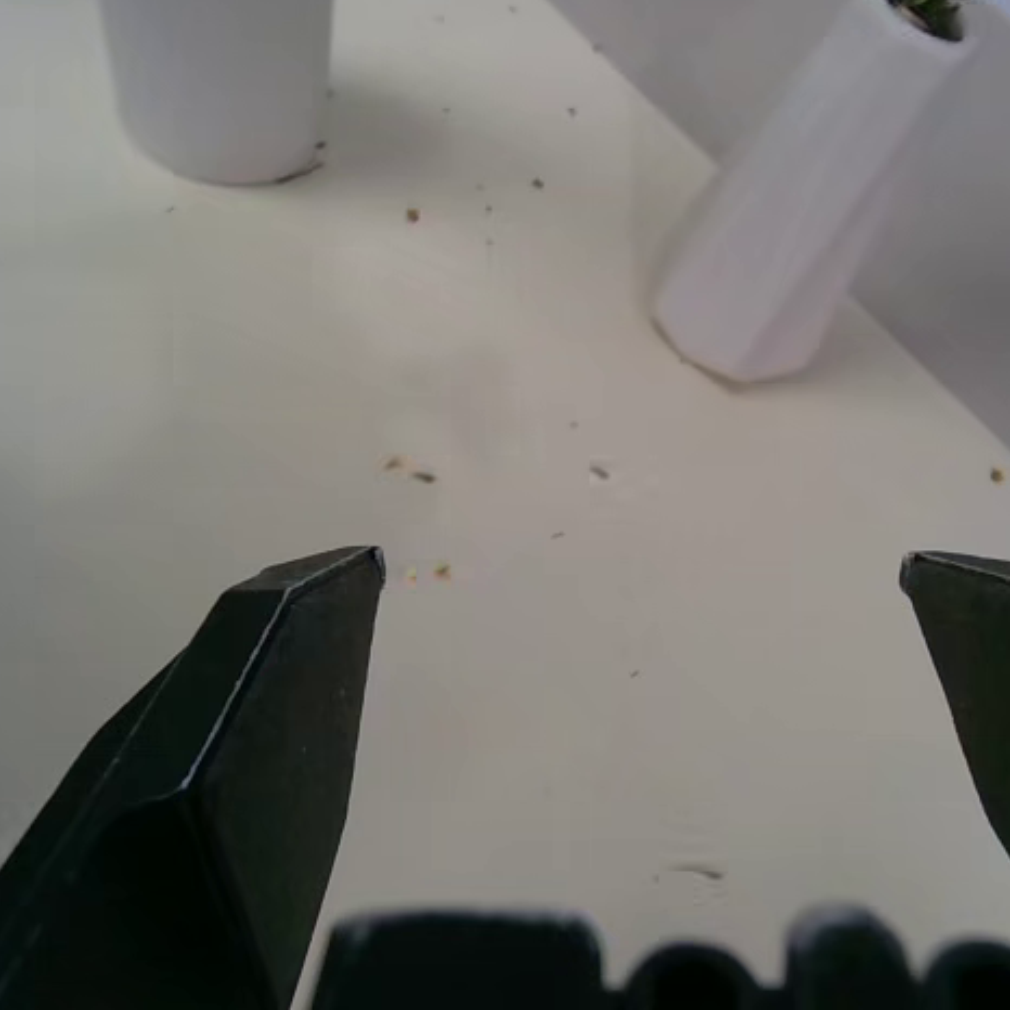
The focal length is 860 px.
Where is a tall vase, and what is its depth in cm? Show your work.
Location: (774, 239)
Edge pixels: (706, 369), (893, 9)
Size in the image = √((893 − 706)² + (369 − 9)²) = 406 px
Actual size ≈ 14.1 cm
Depth = focal length × actual size ÷ size in the image = 860 × 14.1 ÷ 406 = 29.9 cm
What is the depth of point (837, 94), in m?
0.272
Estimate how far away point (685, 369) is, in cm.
36.1
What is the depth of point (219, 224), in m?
0.315
